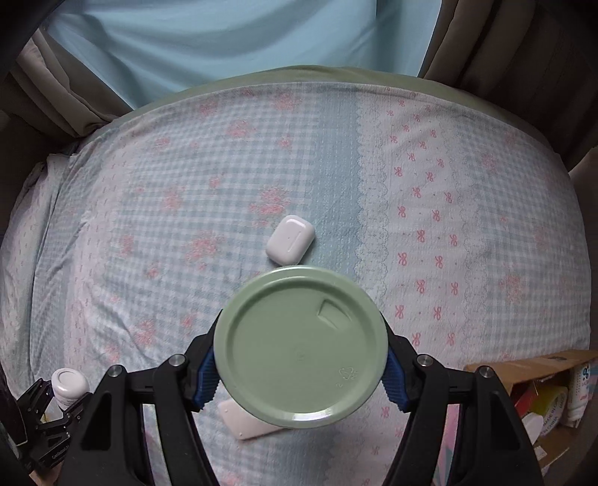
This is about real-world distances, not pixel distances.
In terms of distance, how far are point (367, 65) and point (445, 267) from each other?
64.4cm

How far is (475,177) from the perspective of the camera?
0.257m

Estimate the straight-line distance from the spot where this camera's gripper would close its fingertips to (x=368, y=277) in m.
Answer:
0.144

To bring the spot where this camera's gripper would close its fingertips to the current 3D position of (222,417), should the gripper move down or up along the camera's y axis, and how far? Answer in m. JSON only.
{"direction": "down", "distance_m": 0.169}

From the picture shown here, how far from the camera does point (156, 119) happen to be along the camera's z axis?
1.232 ft

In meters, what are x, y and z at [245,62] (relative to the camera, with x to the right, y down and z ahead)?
(-0.169, -0.608, 0.516)

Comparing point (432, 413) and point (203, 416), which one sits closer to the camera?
point (432, 413)

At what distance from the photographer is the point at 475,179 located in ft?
0.840

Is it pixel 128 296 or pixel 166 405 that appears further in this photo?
pixel 128 296

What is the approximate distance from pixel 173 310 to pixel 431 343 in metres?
0.327

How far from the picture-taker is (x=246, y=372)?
0.262ft

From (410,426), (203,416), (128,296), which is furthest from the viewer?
(128,296)

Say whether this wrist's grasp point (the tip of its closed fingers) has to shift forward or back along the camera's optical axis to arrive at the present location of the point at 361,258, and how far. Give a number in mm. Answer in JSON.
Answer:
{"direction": "forward", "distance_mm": 127}

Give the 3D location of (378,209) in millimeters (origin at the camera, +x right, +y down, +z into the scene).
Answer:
(97, -57, 267)

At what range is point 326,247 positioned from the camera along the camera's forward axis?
26.5 cm

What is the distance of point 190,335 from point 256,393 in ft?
0.739

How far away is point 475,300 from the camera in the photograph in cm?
21.9

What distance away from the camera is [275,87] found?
0.336 m

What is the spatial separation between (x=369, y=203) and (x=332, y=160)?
81 millimetres

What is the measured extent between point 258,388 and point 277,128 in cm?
35.0

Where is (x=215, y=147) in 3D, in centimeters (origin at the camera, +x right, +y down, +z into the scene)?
(-13.6, -17.5, 32.7)

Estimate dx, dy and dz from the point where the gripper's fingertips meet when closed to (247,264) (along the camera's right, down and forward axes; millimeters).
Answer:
(-63, -25, 144)

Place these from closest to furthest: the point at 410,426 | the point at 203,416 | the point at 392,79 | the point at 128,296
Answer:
the point at 410,426 < the point at 203,416 < the point at 128,296 < the point at 392,79

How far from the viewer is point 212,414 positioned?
0.750 ft

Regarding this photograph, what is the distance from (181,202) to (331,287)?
0.310 m

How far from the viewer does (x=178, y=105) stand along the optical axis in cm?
36.6

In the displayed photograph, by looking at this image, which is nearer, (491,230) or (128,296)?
(491,230)
